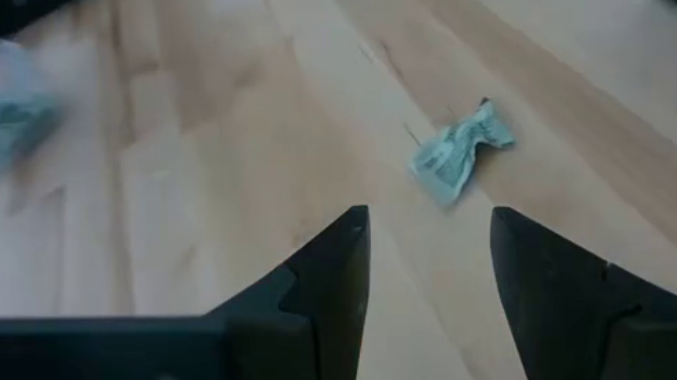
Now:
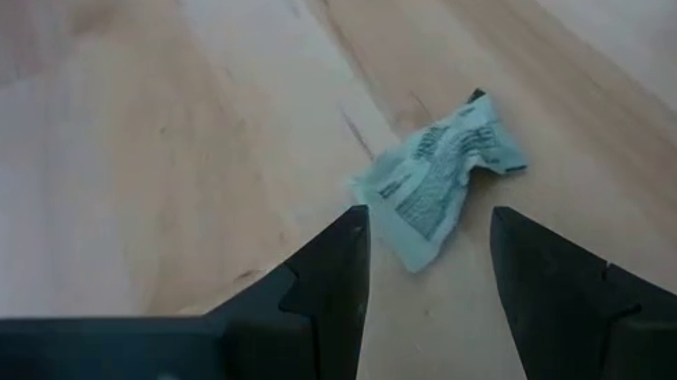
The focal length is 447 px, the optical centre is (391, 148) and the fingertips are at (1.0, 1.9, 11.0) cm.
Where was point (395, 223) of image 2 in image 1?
[434, 180]
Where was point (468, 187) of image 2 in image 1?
[476, 155]
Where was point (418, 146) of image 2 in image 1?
[446, 135]
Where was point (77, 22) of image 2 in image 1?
[236, 80]
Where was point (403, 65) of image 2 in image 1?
[438, 86]
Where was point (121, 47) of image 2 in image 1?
[265, 93]
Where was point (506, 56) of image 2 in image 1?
[504, 74]
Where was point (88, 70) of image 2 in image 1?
[247, 109]
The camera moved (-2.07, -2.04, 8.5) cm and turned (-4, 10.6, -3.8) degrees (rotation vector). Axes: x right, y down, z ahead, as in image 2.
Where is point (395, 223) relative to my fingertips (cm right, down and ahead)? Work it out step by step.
Same point in image 1: (434, 180)
Lens distortion: small
With the camera's turn undone = (434, 180) rotated by (4, -10.6, 3.8) degrees = (350, 149)
Disparity in y = 149 - 223 = -74 px
Pixels from centre = 149 - 148 = 1 px
Depth = (focal length · move down - pixels from centre · move ahead) / disparity = (447 · (-2.04) - 1 · 8.5) / (-74) = (-911.88 - 8.5) / (-74) = -920.38 / (-74) = 12.4 cm
Right of the camera = (x - centre x) · depth / focal length = (395 - 391) · 12.4 / 447 = 0.1 cm
Down from the camera = (y - centre y) · depth / focal length = (223 - 148) · 12.4 / 447 = 2.1 cm
Offset = (right, down, depth) - fingertips = (0.1, 2.1, 12.4) - (1.0, 1.9, 11.0) = (-0.9, 0.2, 1.4) cm
Between the fingers? maybe
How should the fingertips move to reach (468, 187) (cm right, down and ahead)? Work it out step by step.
Same point in image 1: (476, 155)
Lens distortion: small
With the camera's turn undone = (476, 155) rotated by (4, -10.6, 3.8) degrees = (393, 127)
Disparity in x = 393 - 468 = -75 px
Pixels from centre = 393 - 391 = 2 px
Depth = (focal length · move right - pixels from centre · move ahead) / disparity = (447 · (-2.07) - 2 · 8.5) / (-75) = (-925.29 - 17) / (-75) = -942.29 / (-75) = 12.6 cm
Right of the camera = (x - centre x) · depth / focal length = (468 - 391) · 12.6 / 447 = 2.2 cm
Down from the camera = (y - centre y) · depth / focal length = (187 - 148) · 12.6 / 447 = 1.1 cm
Offset = (right, down, depth) - fingertips = (2.2, 1.1, 12.6) - (1.0, 1.9, 11.0) = (1.2, -0.8, 1.6) cm
Between the fingers? no
